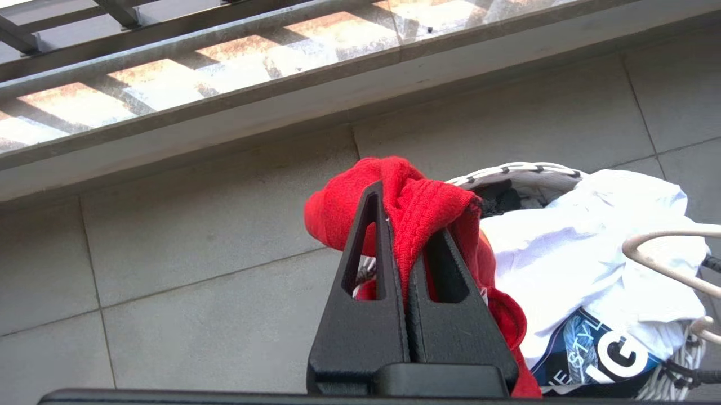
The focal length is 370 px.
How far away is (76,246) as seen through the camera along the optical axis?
74.7 centimetres

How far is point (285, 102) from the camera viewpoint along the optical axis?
1.818 ft

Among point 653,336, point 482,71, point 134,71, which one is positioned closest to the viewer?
point 653,336

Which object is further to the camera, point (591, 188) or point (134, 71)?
point (134, 71)

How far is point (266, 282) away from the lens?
75.2 centimetres

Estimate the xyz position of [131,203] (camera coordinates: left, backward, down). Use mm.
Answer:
(471, -752, -9)

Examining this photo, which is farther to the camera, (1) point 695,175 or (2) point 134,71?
(1) point 695,175

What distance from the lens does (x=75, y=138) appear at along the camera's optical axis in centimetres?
49.2

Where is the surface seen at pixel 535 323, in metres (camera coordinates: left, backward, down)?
(-0.192, -0.389, 0.125)

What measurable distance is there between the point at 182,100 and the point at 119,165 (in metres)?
0.240

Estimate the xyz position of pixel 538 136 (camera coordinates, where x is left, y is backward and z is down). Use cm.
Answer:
(-37.9, -76.1, -15.0)

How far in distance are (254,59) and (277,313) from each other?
49.0cm

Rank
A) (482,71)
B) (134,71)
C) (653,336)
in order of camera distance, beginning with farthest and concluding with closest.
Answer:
(482,71), (134,71), (653,336)

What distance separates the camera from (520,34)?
519 millimetres

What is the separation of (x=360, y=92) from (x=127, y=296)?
622mm

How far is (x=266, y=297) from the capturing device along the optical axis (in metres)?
0.749

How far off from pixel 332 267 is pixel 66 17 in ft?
1.819

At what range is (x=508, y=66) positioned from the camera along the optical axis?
0.644 meters

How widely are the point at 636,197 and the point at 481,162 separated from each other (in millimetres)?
385

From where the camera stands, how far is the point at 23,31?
428 millimetres

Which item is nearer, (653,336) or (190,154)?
(653,336)

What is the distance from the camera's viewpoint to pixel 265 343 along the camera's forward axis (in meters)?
0.737

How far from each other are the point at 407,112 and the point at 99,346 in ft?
2.601
